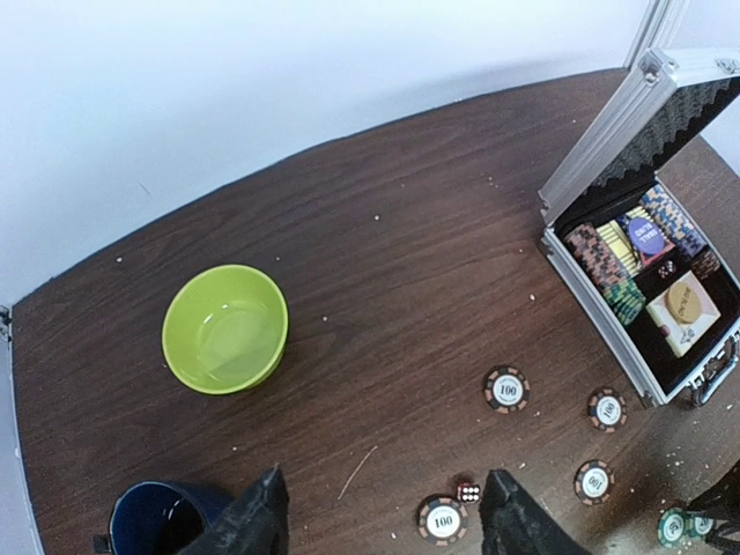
how do i move the hand so it points straight at the small die at x=468, y=491, left/right and up/down
(in m)
=> right: 0.069 m; down: 0.177 m
Robot, is the lime-green bowl at x=224, y=330 under 0.4 m from your finger tips?
=> yes
If the end effector wanted to touch the dark blue mug at x=157, y=517, how should it shift along each of its own axes? (in m)
=> left: 0.183 m; down: 0.182 m; forward: 0.081 m
how far sideways is the silver briefcase at x=649, y=278 from the tool tip
(in m)
=> right: 0.288 m
By how much should the gripper move forward to bring its tips level with the small die at x=468, y=491? (in m)
=> 0.125 m
How far should I advance the hand so its fingertips are level with the silver briefcase at x=649, y=278? (in m)
=> 0.269 m
